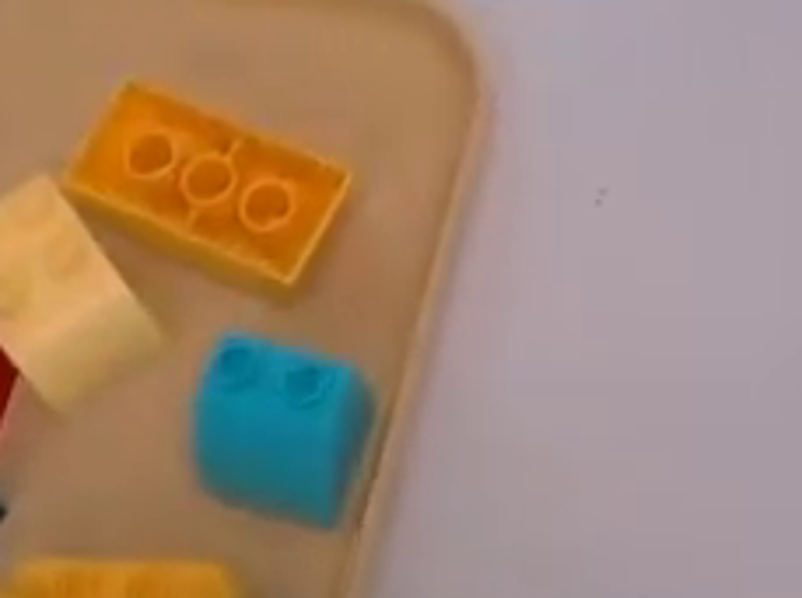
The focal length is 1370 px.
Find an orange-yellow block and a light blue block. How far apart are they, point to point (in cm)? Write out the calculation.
Orange-yellow block: pixel (225, 197), depth: about 32.2 cm
Light blue block: pixel (281, 417), depth: about 29.7 cm
Offset across the image: about 5.6 cm
Depth offset = 32.2 - 29.7 = 2.5 cm
Distance = sqrt(offset across the image^2 + depth offset^2) = sqrt(5.6^2 + 2.5^2) = 6.1 cm
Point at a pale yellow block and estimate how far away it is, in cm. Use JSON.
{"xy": [54, 302], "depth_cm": 31.7}
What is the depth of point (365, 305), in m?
0.334
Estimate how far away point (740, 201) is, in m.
0.336
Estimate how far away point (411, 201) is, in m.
0.341
